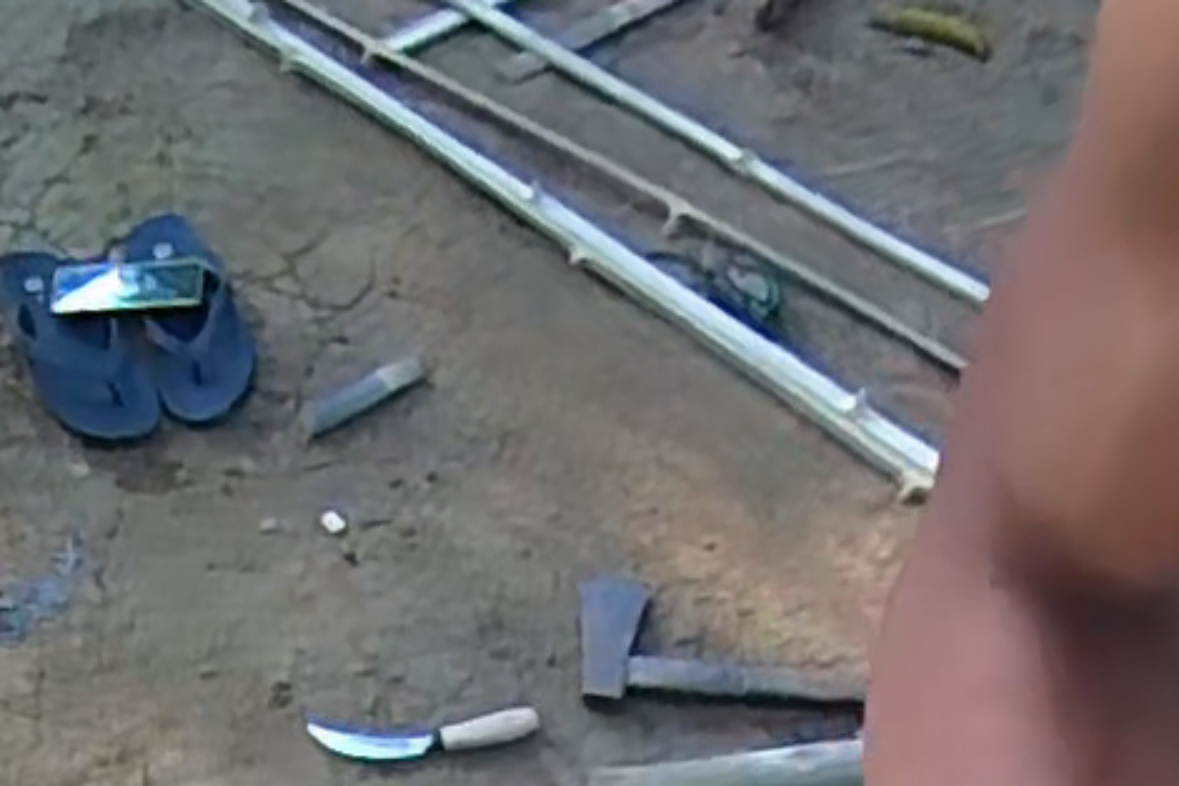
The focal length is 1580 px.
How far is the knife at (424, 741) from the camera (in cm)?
140.4
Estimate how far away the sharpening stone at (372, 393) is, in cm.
165.2
